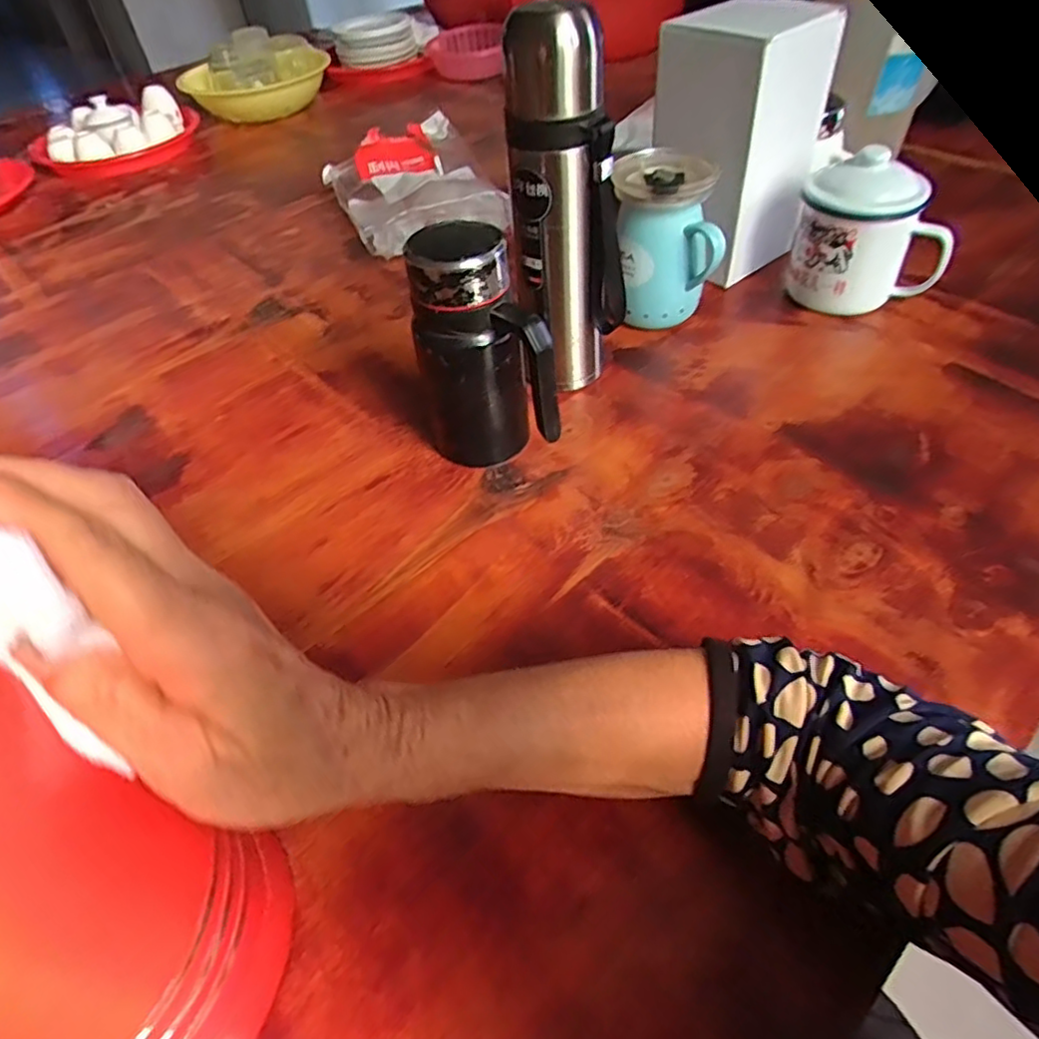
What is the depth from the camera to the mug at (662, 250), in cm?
57.5
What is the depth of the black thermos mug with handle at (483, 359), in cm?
44.8
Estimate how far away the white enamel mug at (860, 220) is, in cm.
58.4
